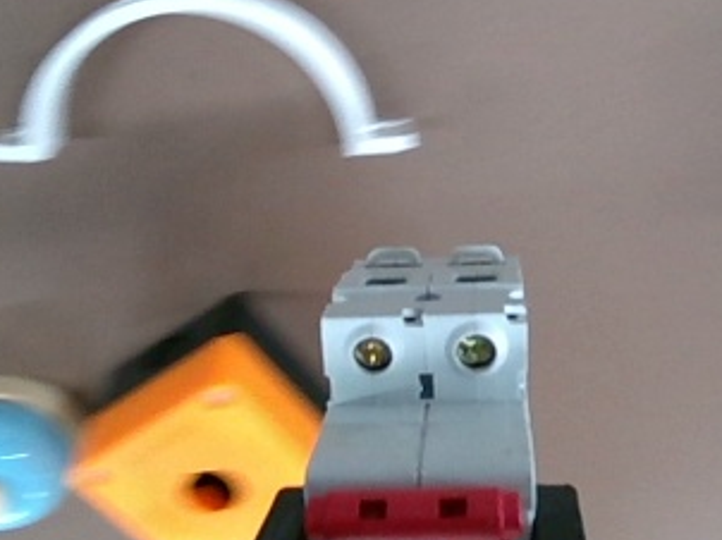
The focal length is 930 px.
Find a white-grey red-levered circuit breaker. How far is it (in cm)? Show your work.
Position in the image: (419, 481)
Edge pixels: (307, 484), (534, 475)
Size in the image = sqrt((534 - 307)**2 + (484 - 475)**2) = 227 px
Actual size ~ 3.5 cm
Distance from the camera = focal length * actual size / size in the image = 930 * 3.5 / 227 = 14.3 cm
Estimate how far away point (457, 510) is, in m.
0.139
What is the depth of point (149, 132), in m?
0.352
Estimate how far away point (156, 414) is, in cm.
33.9
